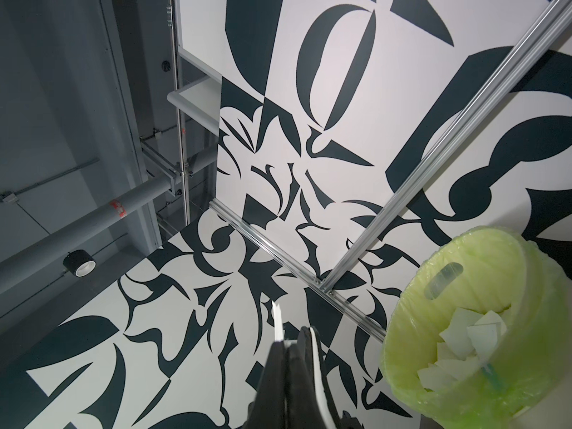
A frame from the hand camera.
Which object lies further away from the lens, the spot at pixel (279, 395) or the spot at pixel (341, 107)?
Answer:
spot at pixel (341, 107)
Which object lies further away from the lens, the spot at pixel (359, 405) or the spot at pixel (496, 133)?
Answer:
spot at pixel (359, 405)
Which object lies further away from the lens, the spot at pixel (553, 108) or the spot at pixel (90, 400)?
Answer:
spot at pixel (90, 400)
The spot at pixel (311, 185) — depth in cm? Number only.
Answer:
66.4
Distance of the spot at pixel (279, 395) relative to the spot at pixel (311, 185) in cm? Number only.
Answer:
61.4
